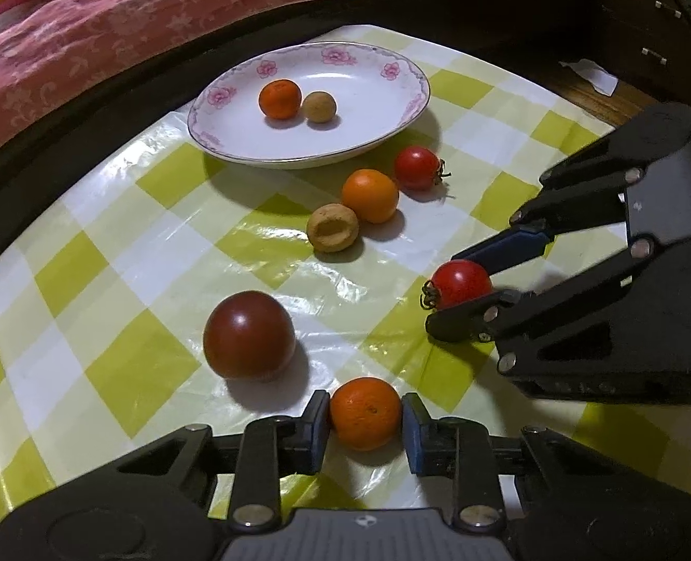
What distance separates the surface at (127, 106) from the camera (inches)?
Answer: I'd say 11.0 in.
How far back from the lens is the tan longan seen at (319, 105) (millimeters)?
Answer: Roughly 266 mm.
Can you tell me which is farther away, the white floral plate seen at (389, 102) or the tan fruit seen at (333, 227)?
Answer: That would be the white floral plate.
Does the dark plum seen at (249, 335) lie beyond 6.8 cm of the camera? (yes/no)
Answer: yes
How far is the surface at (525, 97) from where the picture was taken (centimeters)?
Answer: Roughly 30.1 cm.
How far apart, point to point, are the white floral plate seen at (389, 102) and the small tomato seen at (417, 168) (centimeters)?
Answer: It comes to 9.5 cm.
